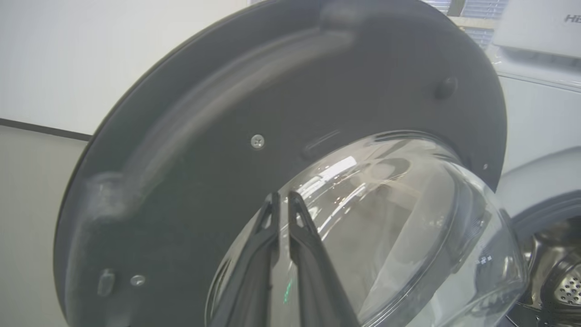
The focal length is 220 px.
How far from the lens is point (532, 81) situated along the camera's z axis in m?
0.269

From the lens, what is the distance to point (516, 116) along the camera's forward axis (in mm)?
284

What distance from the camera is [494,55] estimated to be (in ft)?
0.949

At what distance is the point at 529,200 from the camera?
11.53 inches

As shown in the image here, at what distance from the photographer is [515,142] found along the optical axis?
0.944 feet

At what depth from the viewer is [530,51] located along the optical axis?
0.266m

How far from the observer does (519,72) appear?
276 mm

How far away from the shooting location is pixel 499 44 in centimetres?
28.4

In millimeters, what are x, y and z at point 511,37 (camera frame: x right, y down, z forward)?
(290, -156, 276)

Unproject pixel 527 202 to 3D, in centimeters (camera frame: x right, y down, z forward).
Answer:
(33.1, 6.4, 29.5)

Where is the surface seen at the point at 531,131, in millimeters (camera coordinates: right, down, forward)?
(314, -33, 276)

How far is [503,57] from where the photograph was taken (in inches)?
11.16
